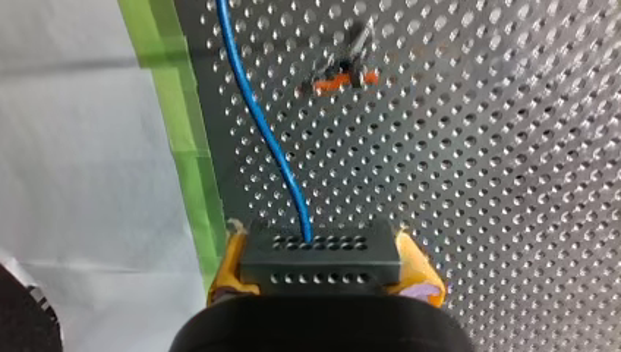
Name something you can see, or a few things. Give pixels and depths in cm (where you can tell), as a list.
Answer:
- blue cable (257, 116)
- black connector (322, 266): 11.8 cm

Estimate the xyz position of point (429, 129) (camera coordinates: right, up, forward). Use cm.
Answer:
(10.1, 5.0, 37.9)

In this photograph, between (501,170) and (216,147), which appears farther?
(216,147)

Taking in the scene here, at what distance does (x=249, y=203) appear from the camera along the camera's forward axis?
44.9 centimetres

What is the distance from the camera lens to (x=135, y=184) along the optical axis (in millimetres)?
471

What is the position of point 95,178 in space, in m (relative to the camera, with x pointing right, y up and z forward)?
(-0.235, 0.011, 0.481)

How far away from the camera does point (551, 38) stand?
0.331 meters

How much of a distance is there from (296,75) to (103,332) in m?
0.453

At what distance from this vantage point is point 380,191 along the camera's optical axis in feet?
1.368

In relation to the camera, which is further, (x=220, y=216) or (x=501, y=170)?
(x=220, y=216)

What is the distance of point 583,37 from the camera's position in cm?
32.6

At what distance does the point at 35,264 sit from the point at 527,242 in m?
0.595

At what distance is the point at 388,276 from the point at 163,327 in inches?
20.29

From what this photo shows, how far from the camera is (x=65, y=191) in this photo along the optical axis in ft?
1.650

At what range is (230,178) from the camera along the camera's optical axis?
0.439 metres

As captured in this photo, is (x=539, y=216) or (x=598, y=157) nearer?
(x=598, y=157)

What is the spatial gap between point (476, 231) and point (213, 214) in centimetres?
26.4

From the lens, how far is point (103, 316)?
0.586 meters
